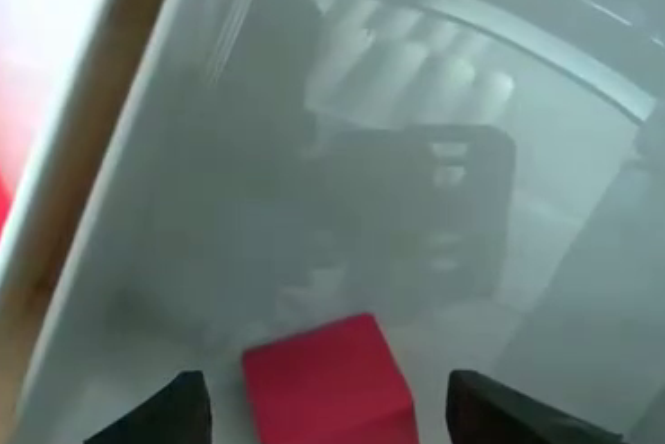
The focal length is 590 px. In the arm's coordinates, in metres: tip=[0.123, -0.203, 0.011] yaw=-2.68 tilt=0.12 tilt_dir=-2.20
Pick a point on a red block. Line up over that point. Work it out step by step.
Red block: at (329, 394)
Spot straight below the gripper: (330, 372)
Gap right in the picture ≈ 0.000 m
Gap up in the picture ≈ -0.003 m
Picture right, in the arm's axes = (cos(yaw), sin(yaw)) = (cos(-2.68), sin(-2.68)) = (-0.895, -0.445)
Picture up, in the arm's axes = (-sin(yaw), cos(yaw)) = (0.445, -0.895)
Move = gap right · picture right + gap up · picture up = 0.000 · (-0.895, -0.445) + (-0.003) · (0.445, -0.895) = (-0.001, 0.003) m
Target = tip + move = (0.123, -0.203) + (-0.001, 0.003) = (0.122, -0.200) m
Length of the move = √((-0.001)² + 0.003²) = 0.003 m
Already lined up (within 0.02 m)? 0.003 < 0.02, so yes
